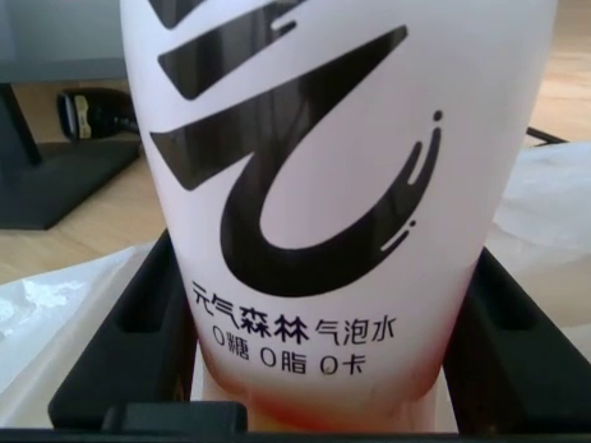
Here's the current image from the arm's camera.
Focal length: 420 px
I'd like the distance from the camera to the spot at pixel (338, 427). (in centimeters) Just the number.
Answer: 8.4
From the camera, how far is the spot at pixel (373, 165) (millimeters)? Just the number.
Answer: 56
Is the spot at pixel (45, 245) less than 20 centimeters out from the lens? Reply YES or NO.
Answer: NO
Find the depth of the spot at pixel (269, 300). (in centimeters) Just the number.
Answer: 6.7
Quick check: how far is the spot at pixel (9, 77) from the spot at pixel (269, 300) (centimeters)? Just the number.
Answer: 37.0
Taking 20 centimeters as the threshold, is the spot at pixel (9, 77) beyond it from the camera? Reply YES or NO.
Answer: YES
